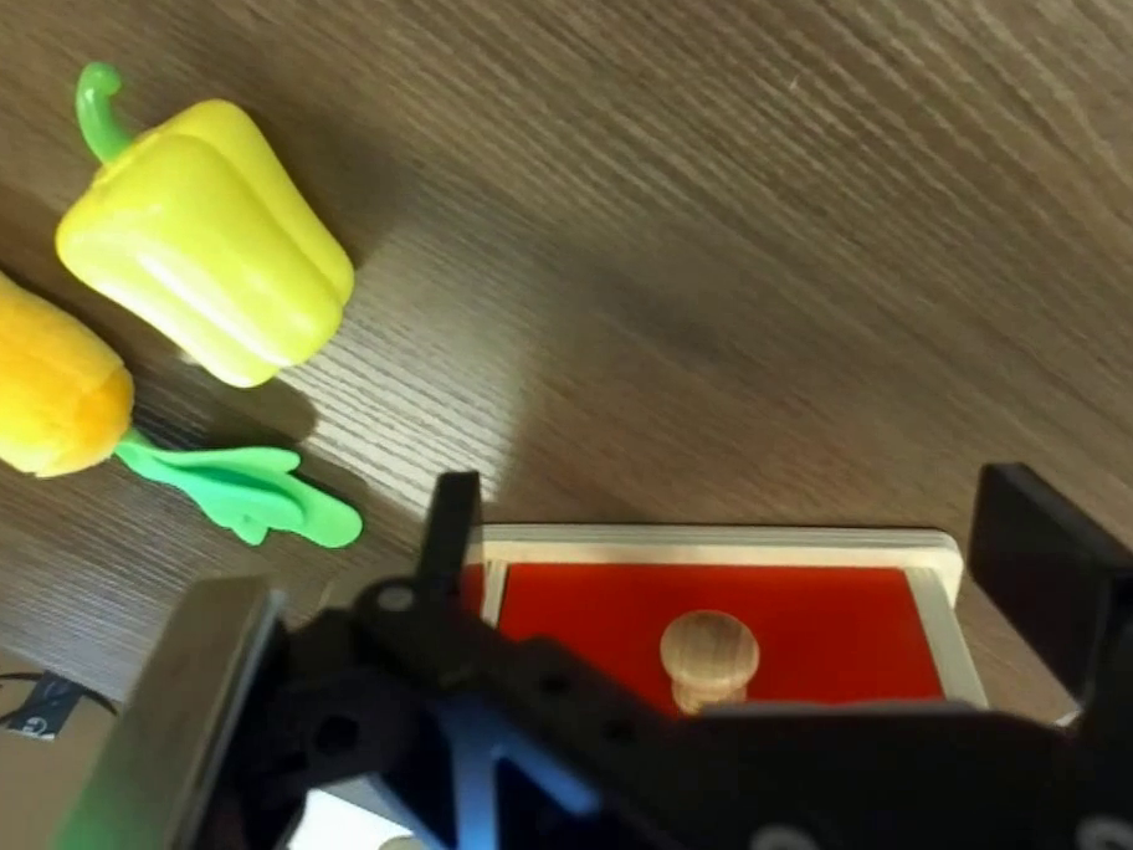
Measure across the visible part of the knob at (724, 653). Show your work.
True size ≈ 2.2 cm
Endpoints: (663, 668), (759, 646)
Size in the image = sqrt((759 - 663)^2 + (668 - 646)^2) = 98 px
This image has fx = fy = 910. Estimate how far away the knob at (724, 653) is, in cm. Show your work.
Distance = focal length * true size / size in the image = 910 * 2.2 / 98 = 20.4 cm
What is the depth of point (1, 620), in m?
0.33
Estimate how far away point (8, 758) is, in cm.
123.1
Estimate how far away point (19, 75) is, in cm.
21.6
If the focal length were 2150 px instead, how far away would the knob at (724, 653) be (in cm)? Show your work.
Distance = focal length * true size / size in the image = 2150 * 2.2 / 98 = 48.3 cm
